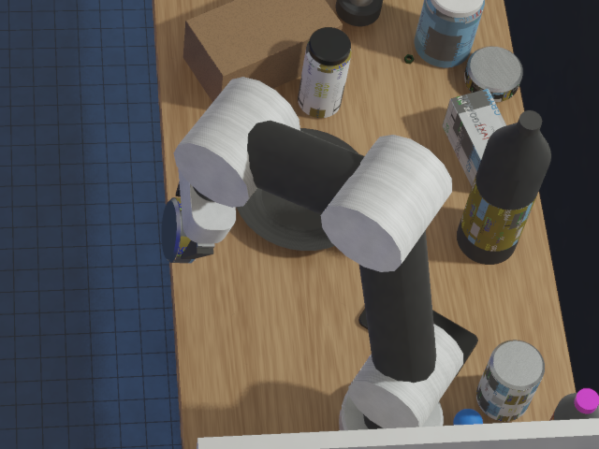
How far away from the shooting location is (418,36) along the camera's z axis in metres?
2.75

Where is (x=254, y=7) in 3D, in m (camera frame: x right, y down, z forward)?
(-0.067, -0.320, 2.679)

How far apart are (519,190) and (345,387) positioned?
35.9 cm

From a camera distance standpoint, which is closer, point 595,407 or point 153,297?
point 595,407

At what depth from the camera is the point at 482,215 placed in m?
2.51

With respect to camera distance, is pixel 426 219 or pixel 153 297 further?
pixel 153 297

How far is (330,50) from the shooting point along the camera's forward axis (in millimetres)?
2586

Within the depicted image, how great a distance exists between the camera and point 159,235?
364.8 centimetres

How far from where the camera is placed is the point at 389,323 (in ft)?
7.11

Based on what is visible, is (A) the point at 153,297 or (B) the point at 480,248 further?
(A) the point at 153,297

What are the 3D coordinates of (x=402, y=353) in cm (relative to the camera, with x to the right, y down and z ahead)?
(12.6, 15.7, 221.7)

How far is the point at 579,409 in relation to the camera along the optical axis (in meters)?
2.34

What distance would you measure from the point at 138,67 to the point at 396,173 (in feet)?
6.27

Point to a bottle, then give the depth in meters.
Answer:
(504,191), 2.437 meters

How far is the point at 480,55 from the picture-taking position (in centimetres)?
274.9

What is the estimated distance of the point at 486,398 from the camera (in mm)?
2457

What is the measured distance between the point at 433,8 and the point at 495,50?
0.14 m

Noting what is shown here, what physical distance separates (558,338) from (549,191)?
39.25 inches
